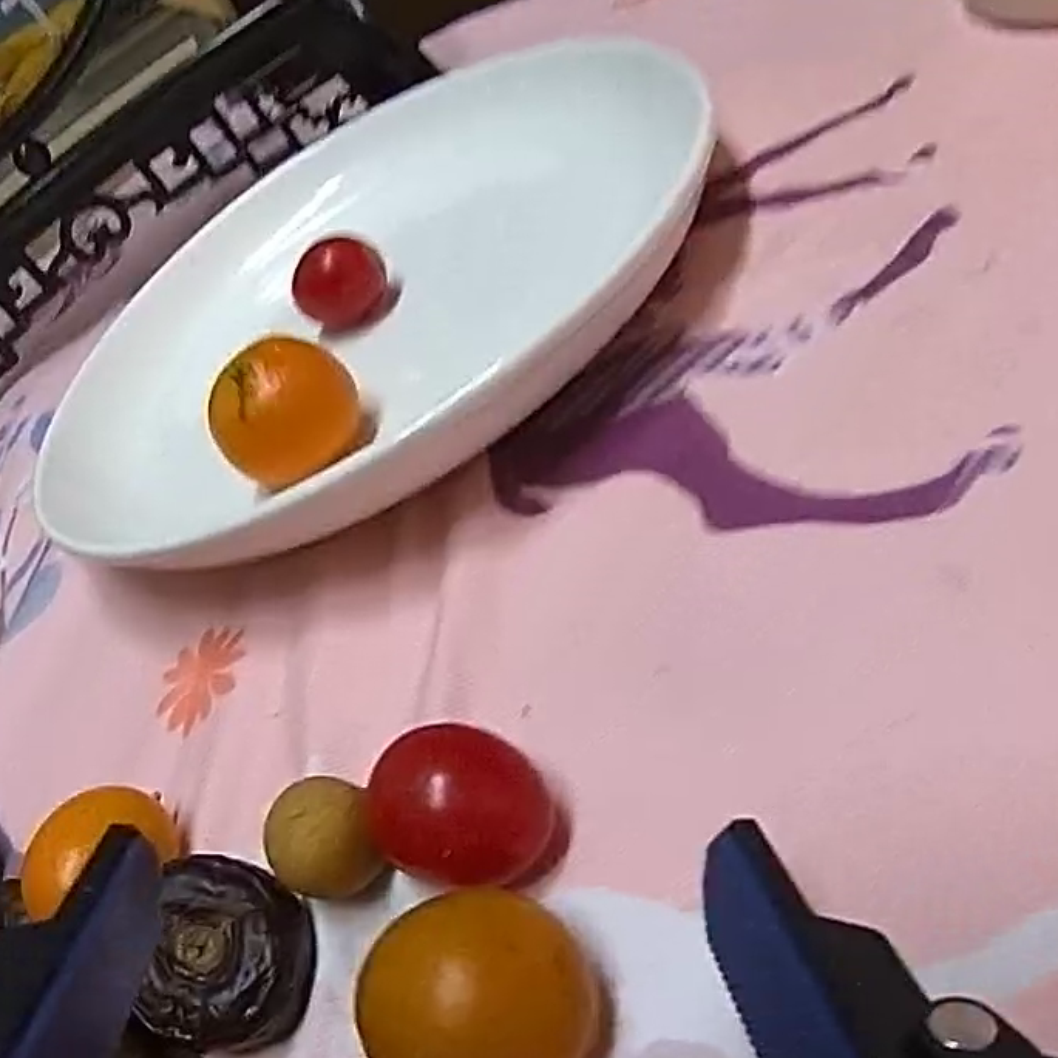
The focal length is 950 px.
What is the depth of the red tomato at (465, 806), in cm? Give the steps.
True size ~ 3.4 cm
Endpoints: (369, 775), (553, 836)
Apparent size = sqrt((553 - 369)**2 + (836 - 775)**2) = 194 px
Depth = focal length * true size / apparent size = 950 * 3.4 / 194 = 16.6 cm
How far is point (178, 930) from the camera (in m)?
0.17
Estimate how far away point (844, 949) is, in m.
0.08
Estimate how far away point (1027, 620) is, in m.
0.14
